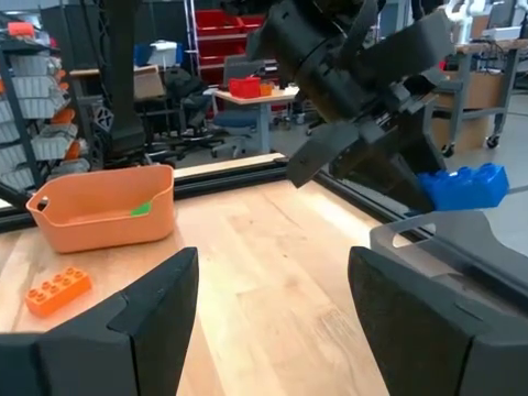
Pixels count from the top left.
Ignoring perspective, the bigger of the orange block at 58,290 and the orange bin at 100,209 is the orange bin.
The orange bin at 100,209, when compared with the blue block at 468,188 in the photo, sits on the left.
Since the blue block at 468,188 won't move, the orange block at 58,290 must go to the right in the image to meet it.
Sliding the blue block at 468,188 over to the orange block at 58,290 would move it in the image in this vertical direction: down.
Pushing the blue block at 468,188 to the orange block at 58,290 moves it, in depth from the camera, farther
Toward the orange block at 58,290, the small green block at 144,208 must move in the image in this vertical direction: down.
